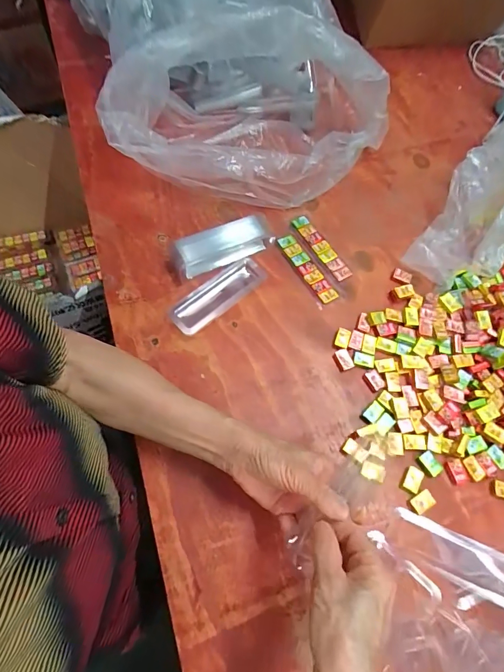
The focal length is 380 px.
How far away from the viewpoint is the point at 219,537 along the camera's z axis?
38.5cm

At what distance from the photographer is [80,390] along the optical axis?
14.13 inches

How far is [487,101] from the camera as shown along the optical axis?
0.724 m

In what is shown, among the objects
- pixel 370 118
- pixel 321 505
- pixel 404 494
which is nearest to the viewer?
pixel 321 505

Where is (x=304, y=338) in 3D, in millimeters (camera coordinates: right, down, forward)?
(67, 3, 486)

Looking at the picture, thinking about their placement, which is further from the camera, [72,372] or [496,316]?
[496,316]

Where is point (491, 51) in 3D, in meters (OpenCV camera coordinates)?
(0.518, -0.614, 0.819)

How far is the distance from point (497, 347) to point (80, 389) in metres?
0.483

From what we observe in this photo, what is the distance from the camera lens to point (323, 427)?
44.1 centimetres

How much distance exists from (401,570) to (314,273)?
35.7 centimetres

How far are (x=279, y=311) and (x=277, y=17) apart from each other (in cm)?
41.0

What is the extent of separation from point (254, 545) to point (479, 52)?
3.444ft

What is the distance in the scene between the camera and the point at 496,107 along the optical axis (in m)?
0.722

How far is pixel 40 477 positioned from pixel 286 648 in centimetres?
27.2

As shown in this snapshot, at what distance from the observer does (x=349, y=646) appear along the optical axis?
234 mm

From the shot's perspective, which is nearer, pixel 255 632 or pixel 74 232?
pixel 255 632

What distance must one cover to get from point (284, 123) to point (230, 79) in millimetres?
118

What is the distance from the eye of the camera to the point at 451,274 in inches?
20.97

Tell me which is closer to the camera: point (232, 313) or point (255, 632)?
point (255, 632)

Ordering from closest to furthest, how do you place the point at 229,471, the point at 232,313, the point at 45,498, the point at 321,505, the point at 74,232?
the point at 45,498
the point at 321,505
the point at 229,471
the point at 232,313
the point at 74,232

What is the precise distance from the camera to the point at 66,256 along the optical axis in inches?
34.01

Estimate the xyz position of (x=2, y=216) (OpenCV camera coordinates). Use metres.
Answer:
(-0.546, -0.262, 0.831)

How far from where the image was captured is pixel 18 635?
23.6 centimetres
